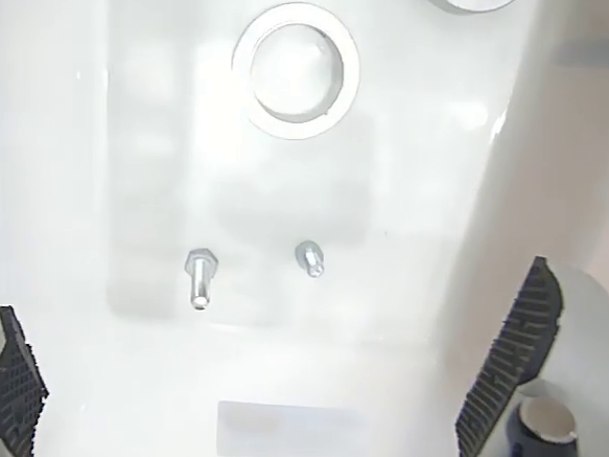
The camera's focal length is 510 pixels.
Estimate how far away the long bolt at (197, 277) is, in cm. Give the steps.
Actual span ≈ 2.6 cm
Edge pixels: (191, 303), (205, 248)
Apparent span = sqrt((205 - 191)^2 + (303 - 248)^2) = 57 px
Depth = focal length * actual span / apparent span = 510 * 2.6 / 57 = 23.3 cm
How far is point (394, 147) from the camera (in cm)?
22.2
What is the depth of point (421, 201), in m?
0.233
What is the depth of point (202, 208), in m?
0.226
